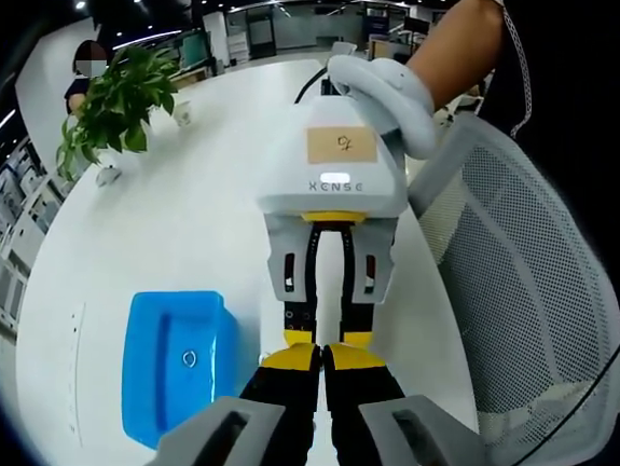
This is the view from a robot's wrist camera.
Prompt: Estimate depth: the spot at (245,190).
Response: 360 mm

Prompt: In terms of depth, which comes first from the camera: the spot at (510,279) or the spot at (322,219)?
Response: the spot at (322,219)

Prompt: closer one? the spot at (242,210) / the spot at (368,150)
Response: the spot at (368,150)

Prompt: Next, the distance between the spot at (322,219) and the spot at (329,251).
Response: 181 mm

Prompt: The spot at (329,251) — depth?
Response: 273 mm

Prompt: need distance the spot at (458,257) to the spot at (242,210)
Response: 322 mm

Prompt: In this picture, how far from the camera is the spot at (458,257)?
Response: 267 mm

